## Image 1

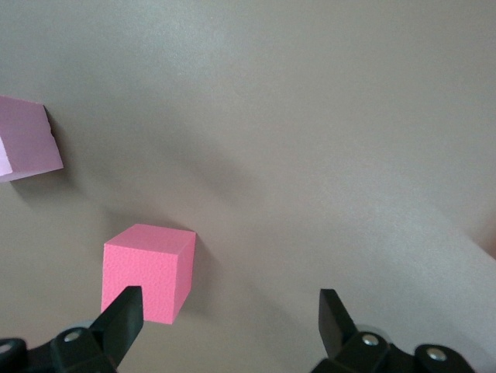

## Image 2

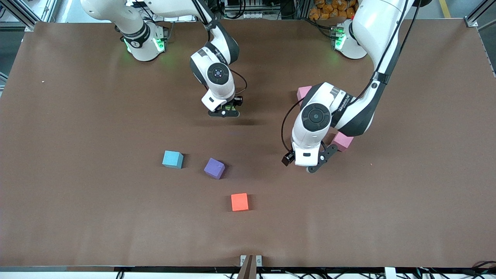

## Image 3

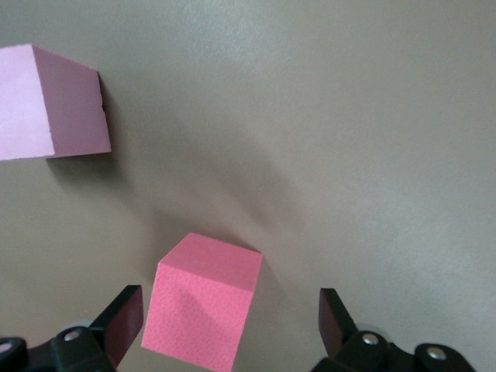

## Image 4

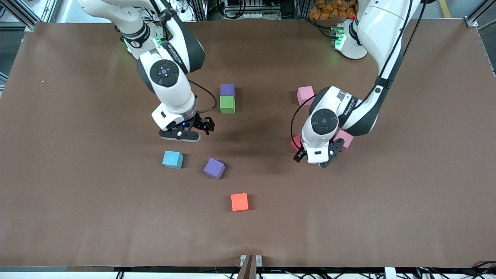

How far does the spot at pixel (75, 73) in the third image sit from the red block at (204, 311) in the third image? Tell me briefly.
17.6 cm
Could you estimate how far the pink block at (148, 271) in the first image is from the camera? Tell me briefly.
Close to 23.3 cm.
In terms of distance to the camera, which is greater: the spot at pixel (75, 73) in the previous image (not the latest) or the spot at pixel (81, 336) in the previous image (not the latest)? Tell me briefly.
The farther one is the spot at pixel (75, 73) in the previous image (not the latest).
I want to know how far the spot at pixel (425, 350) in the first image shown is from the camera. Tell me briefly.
Approximately 9.8 cm.
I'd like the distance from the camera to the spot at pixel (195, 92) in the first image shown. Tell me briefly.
26.9 cm.
